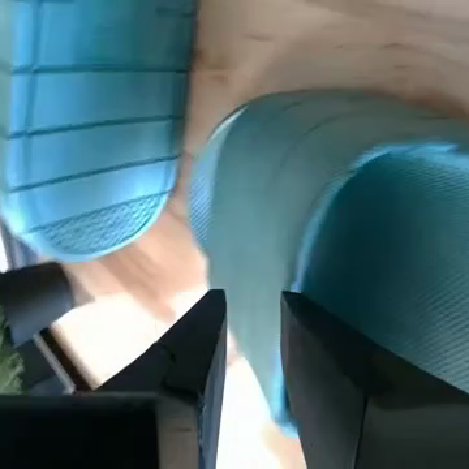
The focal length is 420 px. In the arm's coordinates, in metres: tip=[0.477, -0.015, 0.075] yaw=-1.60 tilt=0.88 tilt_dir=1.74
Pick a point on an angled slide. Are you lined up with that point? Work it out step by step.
Angled slide: at (426, 235)
Going straight down, the gripper lands at: (374, 246)
Offset right in the image ≈ 0.013 m
Offset up in the image ≈ 0.007 m
Image right, in the arm's axes = (cos(yaw), sin(yaw)) = (cos(-1.60), sin(-1.60)) = (-0.029, -1.000)
Image up, in the arm's axes = (-sin(yaw), cos(yaw)) = (1.000, -0.029)
Move = offset right · image right + offset up · image up = 0.013 · (-0.029, -1.000) + 0.007 · (1.000, -0.029) = (0.007, -0.013) m
New position = tip + move = (0.477, -0.015) + (0.007, -0.013) = (0.484, -0.028) m
Length of the move = √(0.007² + (-0.013)²) = 0.015 m
Lined up (within 0.02 m)? 0.015 < 0.02, so yes
